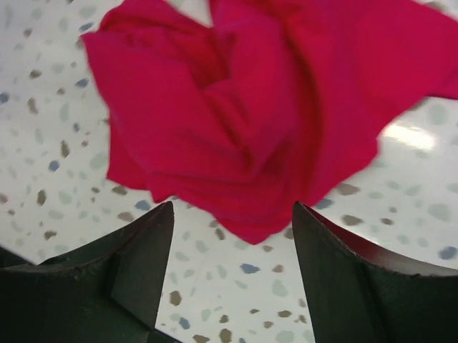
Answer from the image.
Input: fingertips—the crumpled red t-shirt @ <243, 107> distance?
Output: The crumpled red t-shirt @ <243, 107> sits 2.7in from the gripper's fingertips.
